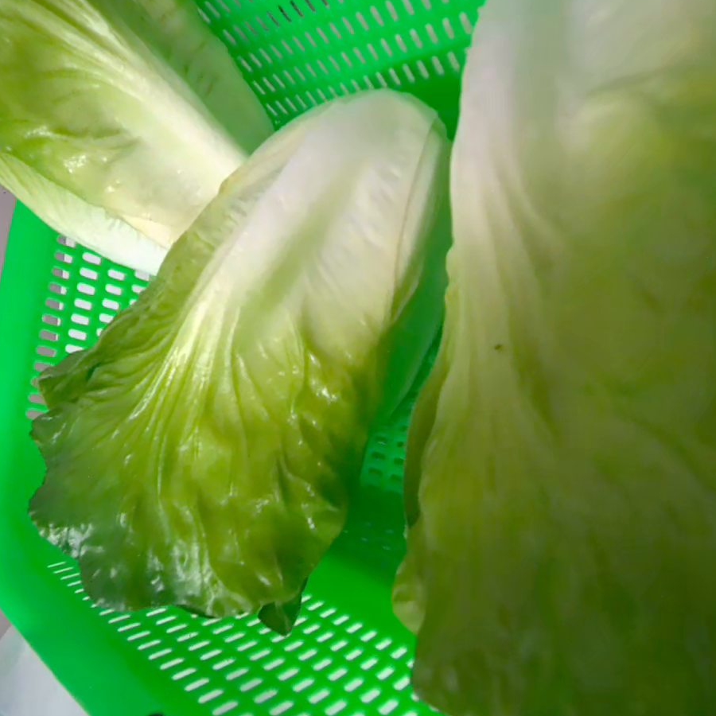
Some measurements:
If a grasp were aimed at the exact centre of this view, on which side of the cabbage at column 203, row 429 would the gripper close, left or right?
Answer: Right.
From the viewpoint of someone looking out from the camera, is the cabbage on their right or left?
Answer: Left.
